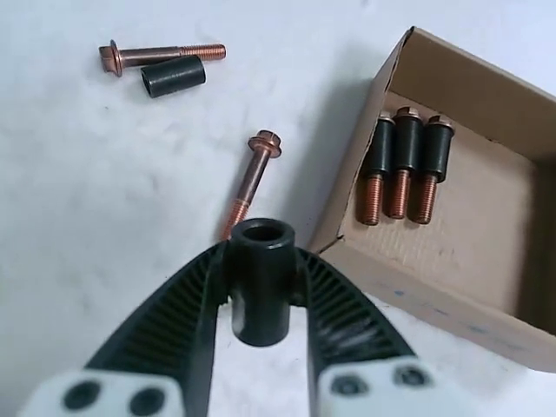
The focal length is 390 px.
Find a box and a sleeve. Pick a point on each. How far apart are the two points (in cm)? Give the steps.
Box: pixel (452, 295), depth ≈ 17.4 cm
Sleeve: pixel (261, 277), depth ≈ 11.5 cm
Difference across the image ≈ 8.2 cm
Depth difference = 17.4 − 11.5 = 5.9 cm
Straight-line distance = √(difference across the image² + depth difference²) = √(8.2² + 5.9²) = 10.1 cm
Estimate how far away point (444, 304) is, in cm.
18.4
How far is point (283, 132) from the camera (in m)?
0.24
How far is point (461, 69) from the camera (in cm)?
23.7
